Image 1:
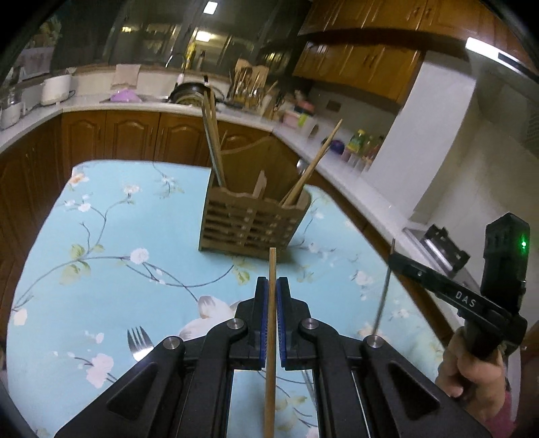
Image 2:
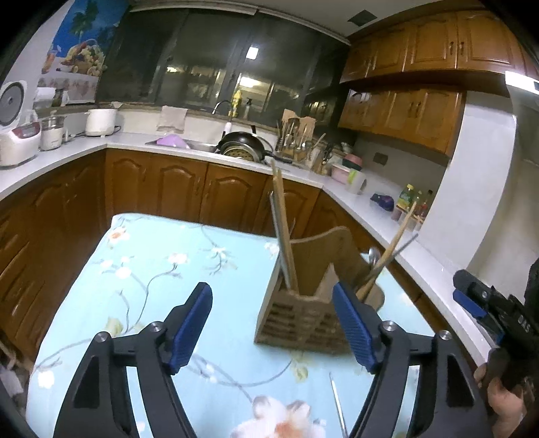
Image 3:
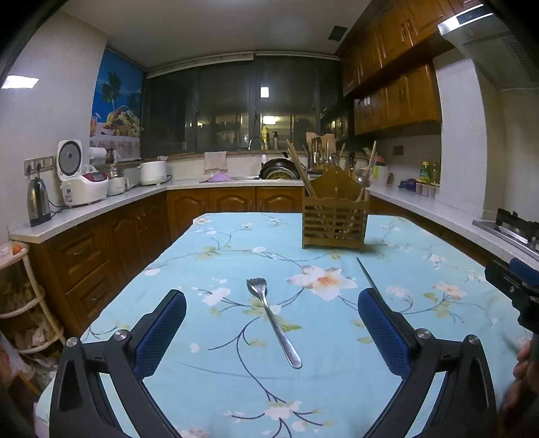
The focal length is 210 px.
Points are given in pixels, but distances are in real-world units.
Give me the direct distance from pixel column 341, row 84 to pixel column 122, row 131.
239.9 centimetres
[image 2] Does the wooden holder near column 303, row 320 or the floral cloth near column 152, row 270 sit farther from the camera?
the floral cloth
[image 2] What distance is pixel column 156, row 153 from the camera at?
99.5 centimetres
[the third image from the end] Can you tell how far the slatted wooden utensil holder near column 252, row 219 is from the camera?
28.5 centimetres
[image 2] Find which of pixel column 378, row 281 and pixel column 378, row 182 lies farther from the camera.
pixel column 378, row 182
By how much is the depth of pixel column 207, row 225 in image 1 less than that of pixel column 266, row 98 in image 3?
160.7 centimetres
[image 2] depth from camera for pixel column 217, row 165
111.3 centimetres
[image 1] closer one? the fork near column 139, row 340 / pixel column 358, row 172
the fork near column 139, row 340
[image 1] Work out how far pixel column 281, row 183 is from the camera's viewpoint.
32.2 centimetres
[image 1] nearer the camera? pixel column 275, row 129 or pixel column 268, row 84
pixel column 275, row 129
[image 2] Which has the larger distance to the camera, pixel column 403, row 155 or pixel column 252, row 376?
pixel column 403, row 155
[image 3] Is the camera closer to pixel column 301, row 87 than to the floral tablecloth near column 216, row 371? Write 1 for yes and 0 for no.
0
